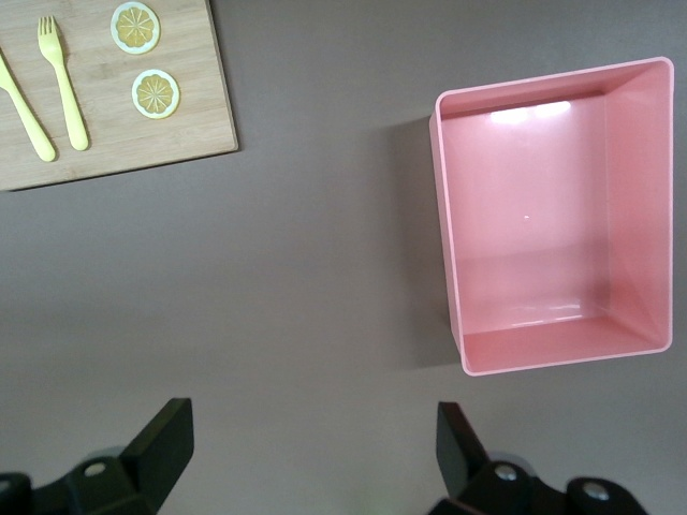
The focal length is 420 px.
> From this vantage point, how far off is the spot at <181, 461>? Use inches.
5.5
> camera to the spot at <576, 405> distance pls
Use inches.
23.5
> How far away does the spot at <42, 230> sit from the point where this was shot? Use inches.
22.3
